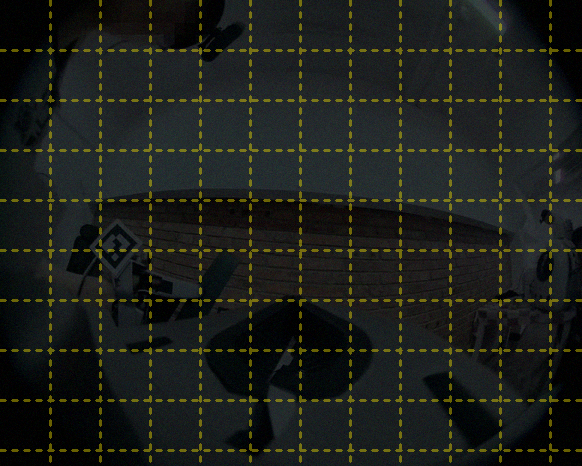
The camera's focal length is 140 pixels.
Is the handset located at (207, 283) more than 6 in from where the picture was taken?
Yep
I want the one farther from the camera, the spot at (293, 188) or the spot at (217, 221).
The spot at (217, 221)
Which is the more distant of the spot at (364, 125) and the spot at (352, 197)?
The spot at (364, 125)
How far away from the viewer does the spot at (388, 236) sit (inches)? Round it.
25 in
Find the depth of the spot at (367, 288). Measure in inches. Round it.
22 in
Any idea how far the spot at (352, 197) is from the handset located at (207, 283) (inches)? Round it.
23 in
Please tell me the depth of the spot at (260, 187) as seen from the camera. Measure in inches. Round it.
22 in
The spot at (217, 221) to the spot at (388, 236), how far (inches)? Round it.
36 in
